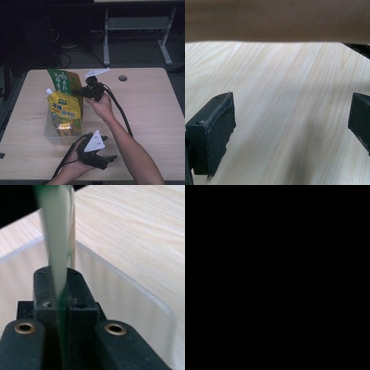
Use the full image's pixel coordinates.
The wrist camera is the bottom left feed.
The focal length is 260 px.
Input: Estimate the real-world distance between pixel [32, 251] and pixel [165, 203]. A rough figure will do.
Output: around 25 cm
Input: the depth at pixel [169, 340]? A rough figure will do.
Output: around 17 cm
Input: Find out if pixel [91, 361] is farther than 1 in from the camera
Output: yes
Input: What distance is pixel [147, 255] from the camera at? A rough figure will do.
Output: around 32 cm
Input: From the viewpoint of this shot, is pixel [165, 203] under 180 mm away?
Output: no
